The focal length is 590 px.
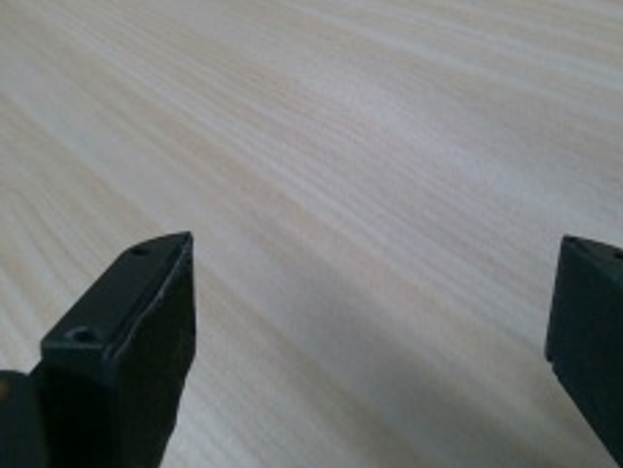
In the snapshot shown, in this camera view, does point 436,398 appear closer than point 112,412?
No

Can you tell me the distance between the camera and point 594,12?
0.501ft

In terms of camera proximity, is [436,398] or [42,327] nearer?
[436,398]

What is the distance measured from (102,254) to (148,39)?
0.08 m

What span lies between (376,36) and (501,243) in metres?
0.08

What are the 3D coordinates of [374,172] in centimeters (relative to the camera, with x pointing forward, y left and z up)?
(15.3, -1.6, 1.6)

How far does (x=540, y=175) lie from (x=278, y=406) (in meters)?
0.08

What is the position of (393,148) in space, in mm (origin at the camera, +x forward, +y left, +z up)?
(155, -21, 22)

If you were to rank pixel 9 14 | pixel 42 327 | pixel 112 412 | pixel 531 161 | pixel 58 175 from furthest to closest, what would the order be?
pixel 9 14, pixel 58 175, pixel 42 327, pixel 531 161, pixel 112 412

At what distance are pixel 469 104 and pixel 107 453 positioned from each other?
121mm

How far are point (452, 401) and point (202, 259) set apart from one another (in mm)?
74

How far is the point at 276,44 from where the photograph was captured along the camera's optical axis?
0.609 feet

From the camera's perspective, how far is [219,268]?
156mm

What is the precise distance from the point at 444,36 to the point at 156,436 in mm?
132

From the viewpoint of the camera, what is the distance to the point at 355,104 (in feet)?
0.54

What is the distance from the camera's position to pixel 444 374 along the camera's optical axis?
126 mm

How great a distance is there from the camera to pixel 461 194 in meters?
0.14

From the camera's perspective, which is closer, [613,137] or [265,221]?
[613,137]

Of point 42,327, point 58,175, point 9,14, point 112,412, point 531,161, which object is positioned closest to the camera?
point 112,412

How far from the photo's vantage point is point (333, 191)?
6.09 inches

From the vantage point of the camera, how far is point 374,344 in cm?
13.4

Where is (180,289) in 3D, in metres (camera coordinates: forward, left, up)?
(0.091, 0.020, -0.009)

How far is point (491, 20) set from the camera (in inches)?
6.39
